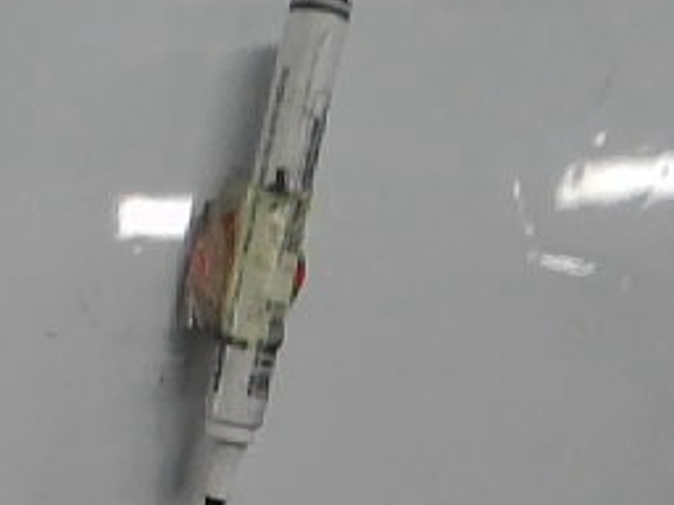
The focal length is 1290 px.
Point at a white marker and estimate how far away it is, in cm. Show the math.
Location: (264, 227)
Edge pixels: (233, 244), (300, 256)
Size in the image = sqrt((300 - 233)^2 + (256 - 244)^2) = 68 px
Physical size ≈ 1.7 cm
Depth = focal length * physical size / size in the image = 1290 * 1.7 / 68 = 32.2 cm
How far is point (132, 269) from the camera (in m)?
0.330
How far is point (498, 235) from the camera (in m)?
0.357
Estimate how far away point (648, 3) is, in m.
0.369
